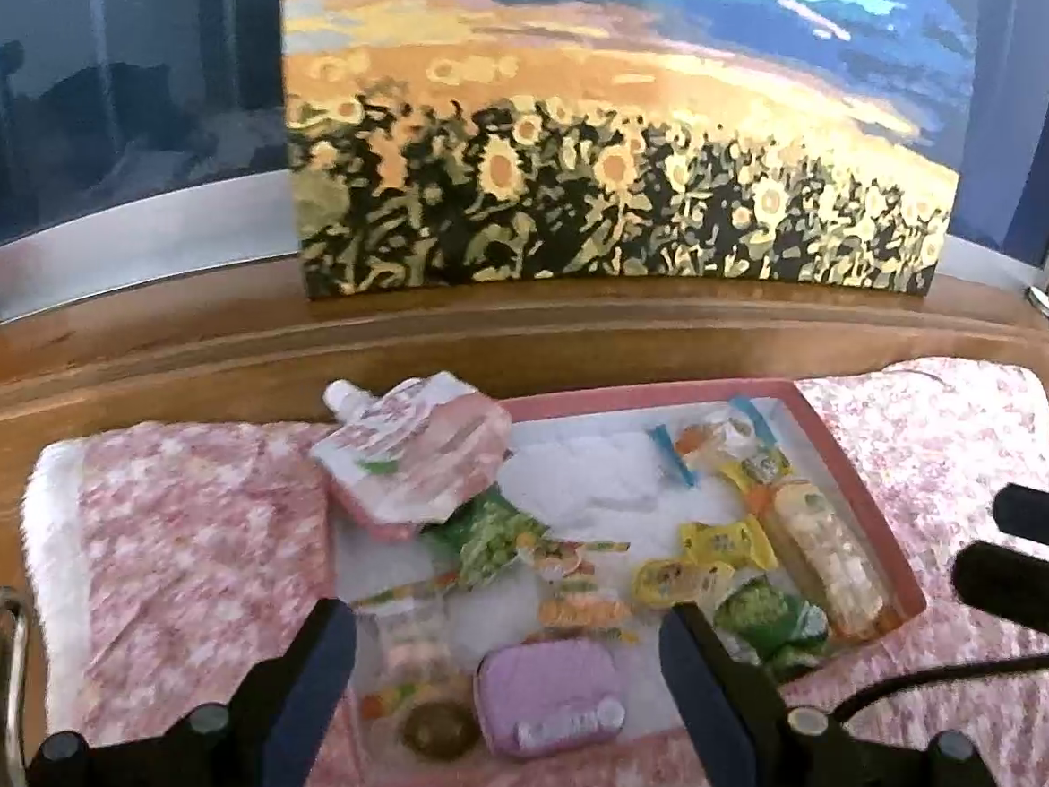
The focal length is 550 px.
Prompt: Scanning the photo from the right edge inward, does the long orange-and-white packet @ column 823, row 546 show up earlier than the pink spout pouch @ column 420, row 462?
Response: yes

Prompt: Which half of the photo, right or left, would you crop off to keep the yellow packet @ column 720, row 546?
Response: left

Prompt: In a horizontally mirrored copy of this shot, the yellow packet @ column 720, row 546 sits on which side of the pink spout pouch @ column 420, row 462, right or left?
Response: left

